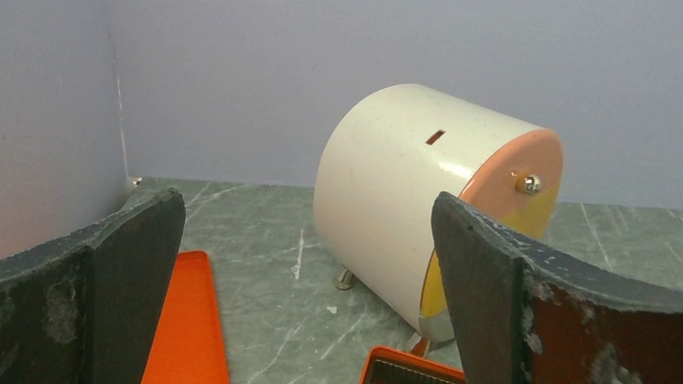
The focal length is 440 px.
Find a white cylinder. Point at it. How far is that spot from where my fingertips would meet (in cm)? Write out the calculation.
Where the fingertips would meet: pixel (306, 195), depth ≈ 14.9 cm
White cylinder: pixel (418, 144), depth ≈ 41.1 cm
Forward = object depth - fingertip depth = 41.1 - 14.9 = 26.2 cm
Right of the fingertips ≈ 9.5 cm
Down from the fingertips ≈ -1.8 cm
Total distance = sqrt(forward^2 + right^2 + down^2) = sqrt(26.2^2 + 9.5^2 + (-1.8)^2) = 27.9 cm
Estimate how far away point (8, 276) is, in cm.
7.3
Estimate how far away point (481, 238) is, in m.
0.103
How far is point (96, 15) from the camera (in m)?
0.618
